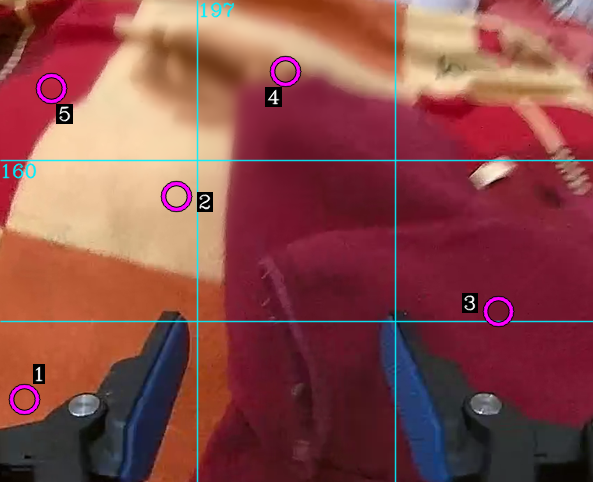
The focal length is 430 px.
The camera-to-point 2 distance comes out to 179 millimetres.
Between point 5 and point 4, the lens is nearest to point 5.
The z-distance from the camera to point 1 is 125 millimetres.
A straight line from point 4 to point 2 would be 145 millimetres long.
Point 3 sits 139 millimetres from the camera.
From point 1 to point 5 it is 191 millimetres.
